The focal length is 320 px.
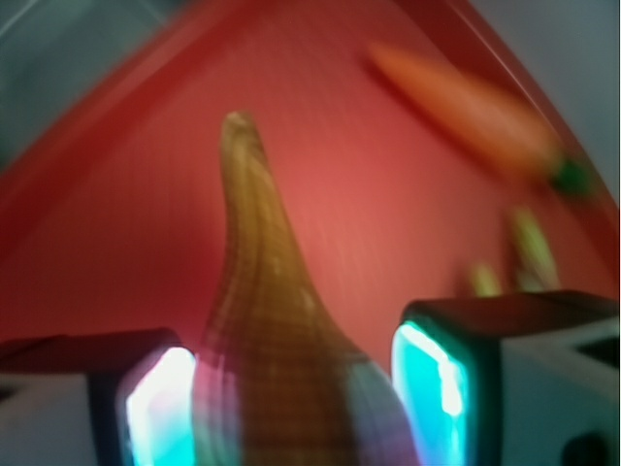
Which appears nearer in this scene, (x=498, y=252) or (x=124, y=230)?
(x=124, y=230)

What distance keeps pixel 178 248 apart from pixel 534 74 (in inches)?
6.98

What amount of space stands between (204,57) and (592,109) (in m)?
0.171

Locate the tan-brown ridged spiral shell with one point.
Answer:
(267, 320)

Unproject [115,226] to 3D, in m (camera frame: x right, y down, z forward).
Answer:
(-0.071, -0.004, 0.125)

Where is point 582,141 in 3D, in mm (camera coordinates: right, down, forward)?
(138, -46, 140)

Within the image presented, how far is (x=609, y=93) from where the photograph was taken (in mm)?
118

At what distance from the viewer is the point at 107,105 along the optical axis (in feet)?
0.373

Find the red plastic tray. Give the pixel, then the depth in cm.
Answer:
(117, 243), 12.5 cm

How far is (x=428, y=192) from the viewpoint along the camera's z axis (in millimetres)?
145

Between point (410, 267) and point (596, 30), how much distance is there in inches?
4.88

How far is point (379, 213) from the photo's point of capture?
14.2cm

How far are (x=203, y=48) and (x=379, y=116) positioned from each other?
7.9 centimetres

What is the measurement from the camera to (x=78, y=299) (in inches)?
4.83

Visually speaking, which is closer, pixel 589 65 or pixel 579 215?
pixel 589 65

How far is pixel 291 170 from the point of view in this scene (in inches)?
5.32

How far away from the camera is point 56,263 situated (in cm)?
12.1

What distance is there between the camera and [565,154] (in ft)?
0.450
